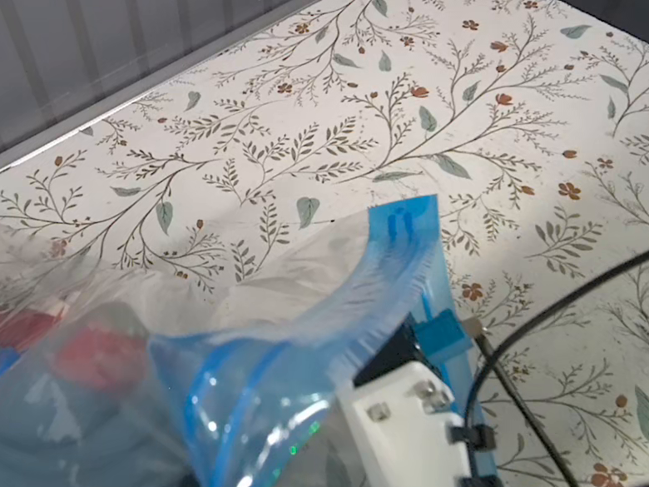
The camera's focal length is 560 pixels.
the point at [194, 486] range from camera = 8.9 cm
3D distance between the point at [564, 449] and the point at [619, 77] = 34.2 cm
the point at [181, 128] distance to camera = 49.8 cm
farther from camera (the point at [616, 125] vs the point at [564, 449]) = The point at [616, 125]
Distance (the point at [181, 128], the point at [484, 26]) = 32.7 cm
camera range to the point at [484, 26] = 60.0 cm
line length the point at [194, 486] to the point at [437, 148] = 44.2 cm
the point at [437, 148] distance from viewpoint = 50.2 cm
